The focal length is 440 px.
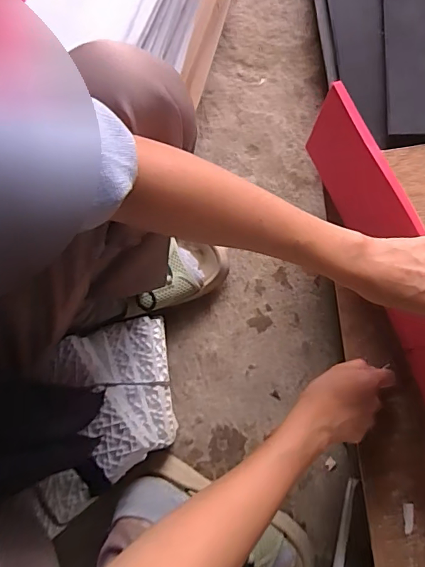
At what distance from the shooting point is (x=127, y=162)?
288mm

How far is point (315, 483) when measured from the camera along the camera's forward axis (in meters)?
0.613

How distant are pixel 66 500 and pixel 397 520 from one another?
1.165 ft

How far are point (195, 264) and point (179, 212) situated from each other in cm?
29.8

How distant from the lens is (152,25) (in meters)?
0.482

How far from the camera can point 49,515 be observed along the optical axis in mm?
571

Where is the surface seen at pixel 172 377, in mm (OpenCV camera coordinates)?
(-42, 115, 665)

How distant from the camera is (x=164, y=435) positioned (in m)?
0.596

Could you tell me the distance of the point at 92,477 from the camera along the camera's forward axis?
546 mm

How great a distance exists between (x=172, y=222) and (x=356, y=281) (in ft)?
0.517

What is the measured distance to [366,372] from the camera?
470 mm

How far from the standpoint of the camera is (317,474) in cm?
59.5

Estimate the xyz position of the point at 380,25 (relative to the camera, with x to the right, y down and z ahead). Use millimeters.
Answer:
(236, -370, 540)

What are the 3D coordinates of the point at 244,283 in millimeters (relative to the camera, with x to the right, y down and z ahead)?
(52, -9, 641)

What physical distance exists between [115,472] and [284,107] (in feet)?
1.677

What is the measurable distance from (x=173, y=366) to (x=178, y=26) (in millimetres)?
448

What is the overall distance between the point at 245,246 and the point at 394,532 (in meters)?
0.383

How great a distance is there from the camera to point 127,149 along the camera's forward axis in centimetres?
28.9
